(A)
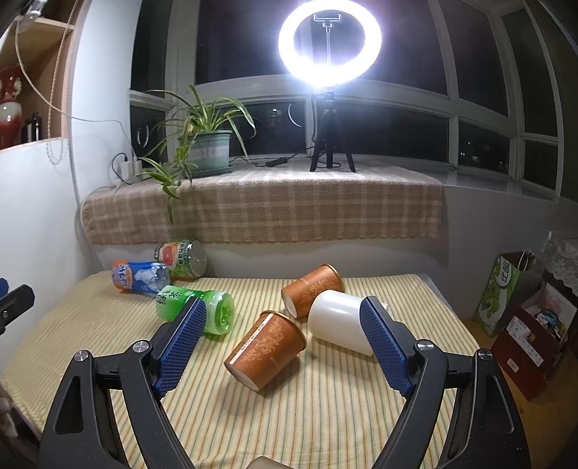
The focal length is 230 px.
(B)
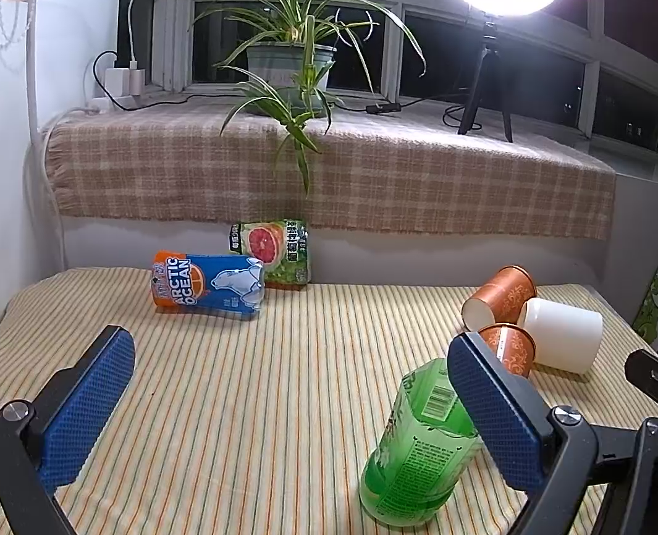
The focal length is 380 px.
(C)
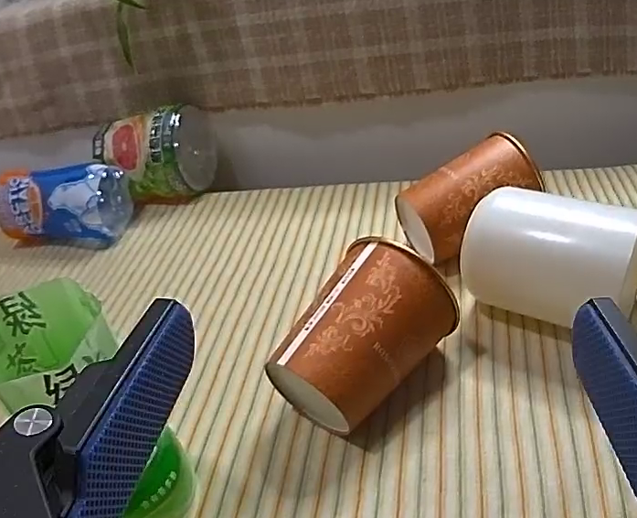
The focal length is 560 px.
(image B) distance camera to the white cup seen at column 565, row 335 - 34.6cm.
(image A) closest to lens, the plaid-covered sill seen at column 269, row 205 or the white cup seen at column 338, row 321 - The white cup.
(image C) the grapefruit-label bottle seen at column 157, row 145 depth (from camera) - 45.7cm.
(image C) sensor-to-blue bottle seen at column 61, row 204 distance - 43.3cm.
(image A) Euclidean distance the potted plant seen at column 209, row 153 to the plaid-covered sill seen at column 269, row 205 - 23.5cm.
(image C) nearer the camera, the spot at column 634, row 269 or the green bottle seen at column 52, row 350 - The green bottle seen at column 52, row 350.
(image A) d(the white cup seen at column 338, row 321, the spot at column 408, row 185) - 32.0cm.
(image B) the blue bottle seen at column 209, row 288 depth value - 39.1cm.
